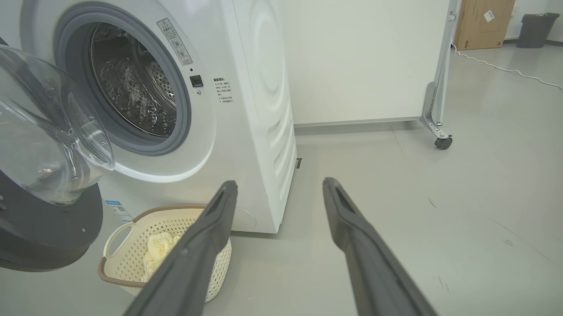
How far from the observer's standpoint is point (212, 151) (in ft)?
1.622

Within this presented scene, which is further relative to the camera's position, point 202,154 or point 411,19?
point 411,19

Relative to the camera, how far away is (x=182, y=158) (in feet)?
1.810

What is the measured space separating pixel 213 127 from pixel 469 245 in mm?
693

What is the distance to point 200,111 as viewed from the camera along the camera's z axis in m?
0.461

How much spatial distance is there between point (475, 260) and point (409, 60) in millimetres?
766

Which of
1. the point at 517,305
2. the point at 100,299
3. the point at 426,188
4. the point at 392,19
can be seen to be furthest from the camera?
the point at 392,19

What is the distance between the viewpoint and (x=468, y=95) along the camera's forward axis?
4.214 ft

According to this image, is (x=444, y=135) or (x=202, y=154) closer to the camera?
(x=202, y=154)

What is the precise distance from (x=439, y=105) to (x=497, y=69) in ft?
4.023

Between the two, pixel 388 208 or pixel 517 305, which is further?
pixel 388 208

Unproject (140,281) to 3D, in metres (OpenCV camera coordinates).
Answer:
(-0.371, 0.329, 0.566)

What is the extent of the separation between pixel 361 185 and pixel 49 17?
926 mm

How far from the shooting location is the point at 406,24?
82.7 cm

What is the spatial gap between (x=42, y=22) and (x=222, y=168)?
470 mm

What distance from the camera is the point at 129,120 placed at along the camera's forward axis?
21.73 inches

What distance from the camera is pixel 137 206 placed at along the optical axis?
0.688 meters

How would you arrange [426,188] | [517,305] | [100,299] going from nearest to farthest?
[517,305], [100,299], [426,188]

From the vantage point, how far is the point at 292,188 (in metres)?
0.827

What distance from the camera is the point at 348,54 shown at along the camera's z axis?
3.005 ft

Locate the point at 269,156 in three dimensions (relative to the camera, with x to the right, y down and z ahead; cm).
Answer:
(-2.7, -0.1, 55.2)

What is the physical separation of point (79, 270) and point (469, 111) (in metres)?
1.799

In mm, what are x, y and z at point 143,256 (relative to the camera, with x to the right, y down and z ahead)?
(-384, 277, 600)
